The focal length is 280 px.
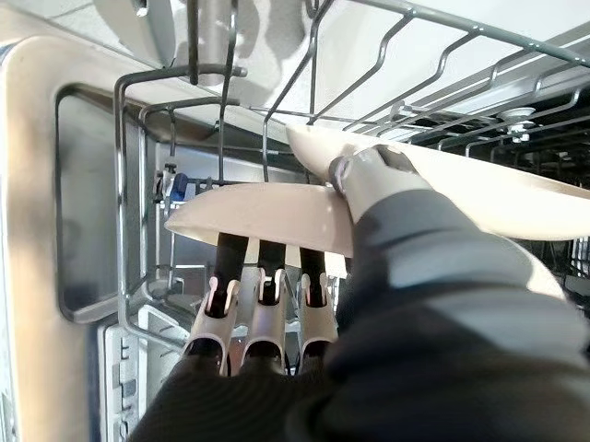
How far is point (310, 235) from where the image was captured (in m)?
0.098

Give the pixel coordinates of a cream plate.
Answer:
(259, 215)

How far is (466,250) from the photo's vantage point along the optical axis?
5.2 centimetres

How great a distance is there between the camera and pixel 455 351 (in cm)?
4.4
